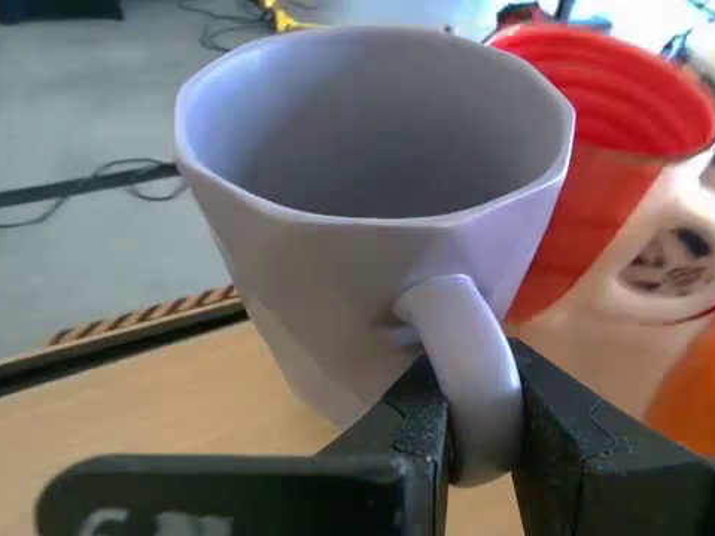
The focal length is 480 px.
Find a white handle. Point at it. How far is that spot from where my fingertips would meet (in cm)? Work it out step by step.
Where the fingertips would meet: at (473, 357), depth ~ 11.0 cm
White handle: at (443, 305), depth ~ 8.2 cm
Ahead = object depth - fingertip depth = 8.2 - 11.0 = -2.8 cm
Right of the fingertips ~ -0.8 cm
Down from the fingertips ~ -1.4 cm
Total distance = sqrt(ahead**2 + right**2 + down**2) = sqrt((-2.8)**2 + (-0.8)**2 + (-1.4)**2) = 3.2 cm
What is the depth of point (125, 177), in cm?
145.2
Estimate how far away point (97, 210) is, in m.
1.354
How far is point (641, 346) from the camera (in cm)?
21.7
